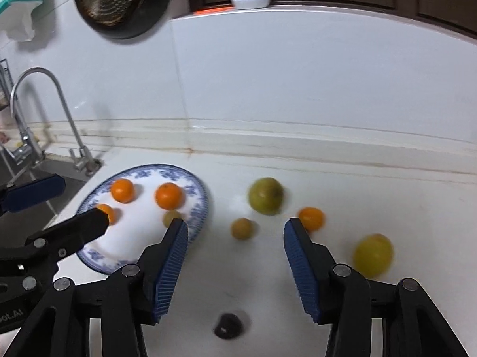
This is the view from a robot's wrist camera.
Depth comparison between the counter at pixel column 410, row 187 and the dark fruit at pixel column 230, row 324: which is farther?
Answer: The counter.
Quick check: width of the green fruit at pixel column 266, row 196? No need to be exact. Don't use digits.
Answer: Five centimetres.
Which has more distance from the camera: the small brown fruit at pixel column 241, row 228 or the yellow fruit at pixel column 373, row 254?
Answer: The small brown fruit.
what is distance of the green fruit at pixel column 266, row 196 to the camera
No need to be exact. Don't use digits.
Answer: Thirty centimetres.
